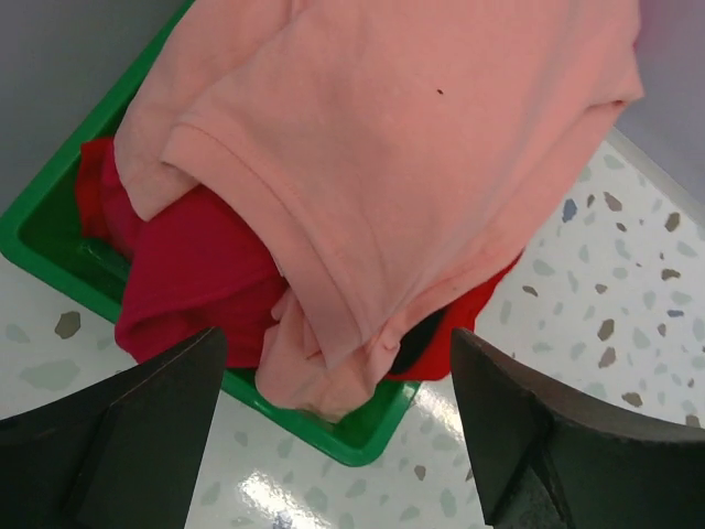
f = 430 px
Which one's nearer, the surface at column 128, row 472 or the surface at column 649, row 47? surface at column 128, row 472
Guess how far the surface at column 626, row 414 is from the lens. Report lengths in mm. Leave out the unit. 80
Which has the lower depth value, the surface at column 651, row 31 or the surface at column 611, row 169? surface at column 651, row 31
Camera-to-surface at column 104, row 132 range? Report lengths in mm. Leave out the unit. 240
